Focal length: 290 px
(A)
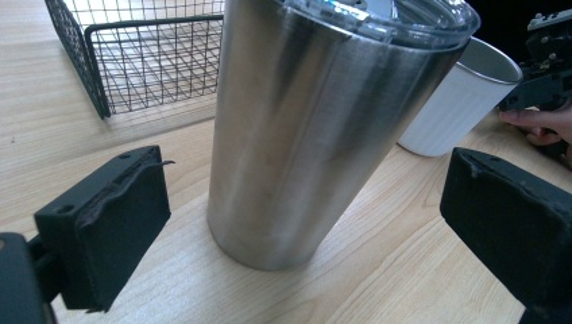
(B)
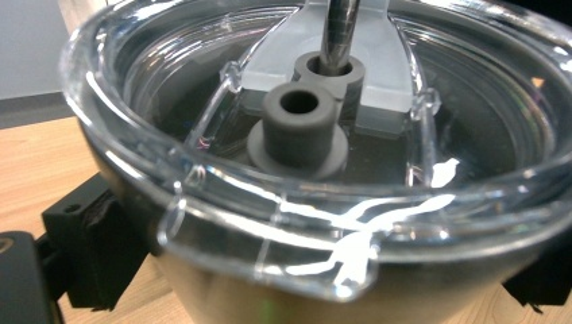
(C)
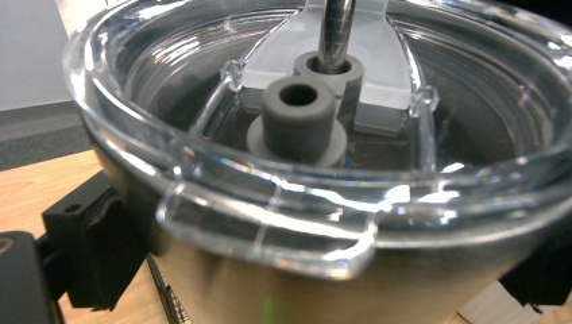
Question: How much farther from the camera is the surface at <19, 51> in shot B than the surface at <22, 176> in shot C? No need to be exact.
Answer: 38 in

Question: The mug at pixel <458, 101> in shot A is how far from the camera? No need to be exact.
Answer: 10 in

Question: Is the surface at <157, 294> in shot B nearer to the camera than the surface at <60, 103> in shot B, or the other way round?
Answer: The surface at <157, 294> in shot B

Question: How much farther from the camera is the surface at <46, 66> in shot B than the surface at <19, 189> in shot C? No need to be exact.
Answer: 42 in

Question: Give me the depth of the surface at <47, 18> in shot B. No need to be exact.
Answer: 52 in

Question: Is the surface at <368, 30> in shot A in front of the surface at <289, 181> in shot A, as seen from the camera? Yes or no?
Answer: Yes

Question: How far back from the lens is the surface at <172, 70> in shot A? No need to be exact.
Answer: 12 in

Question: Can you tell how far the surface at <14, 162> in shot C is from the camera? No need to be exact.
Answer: 49 in

